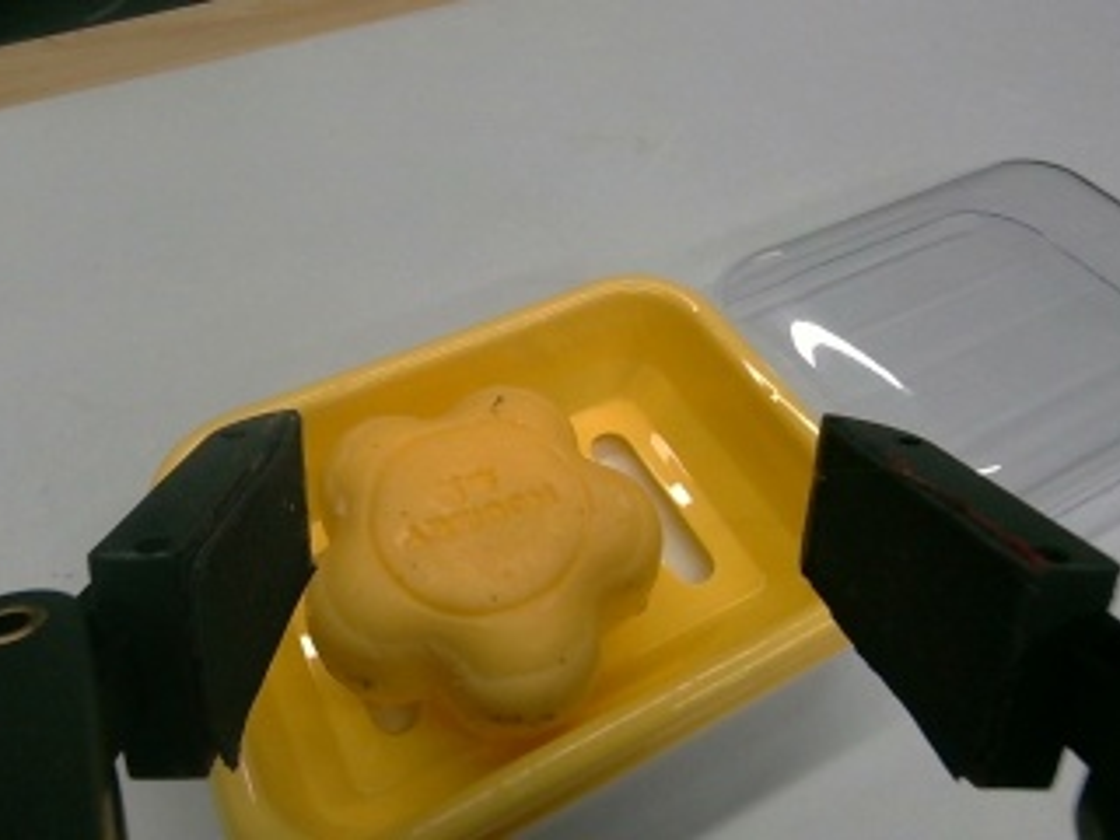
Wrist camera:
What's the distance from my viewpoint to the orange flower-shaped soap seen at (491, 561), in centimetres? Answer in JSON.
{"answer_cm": 13}
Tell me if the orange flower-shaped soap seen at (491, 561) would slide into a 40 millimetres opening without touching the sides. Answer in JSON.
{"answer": false}
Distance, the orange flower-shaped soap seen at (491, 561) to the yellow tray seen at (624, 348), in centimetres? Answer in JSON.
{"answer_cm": 8}
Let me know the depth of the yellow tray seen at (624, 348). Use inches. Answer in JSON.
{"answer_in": 7}
